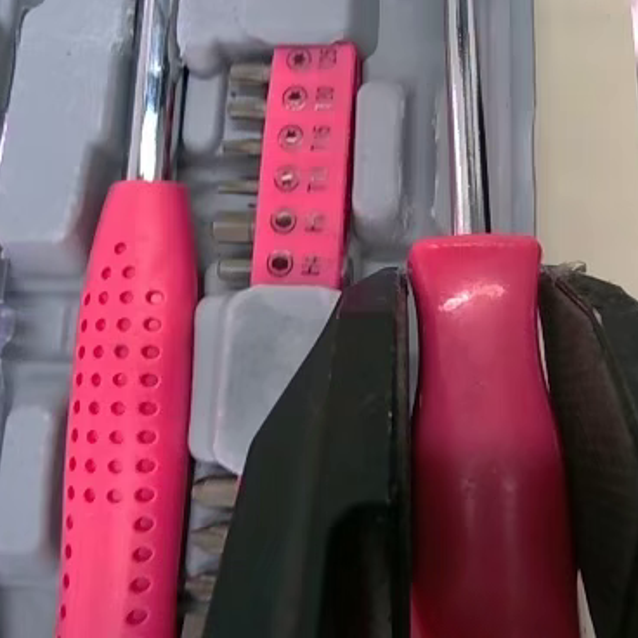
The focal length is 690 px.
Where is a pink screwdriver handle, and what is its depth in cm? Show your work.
Pixel: (132, 356)
Edges: (69, 407), (187, 413)
Size in pixels = √((187 - 69)² + (413 - 407)²) = 118 px
True size ≈ 2.0 cm
Distance = focal length × true size / size in pixels = 690 × 2.0 / 118 = 11.7 cm
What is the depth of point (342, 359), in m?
0.07
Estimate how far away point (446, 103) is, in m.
0.12
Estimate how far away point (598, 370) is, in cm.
7.0
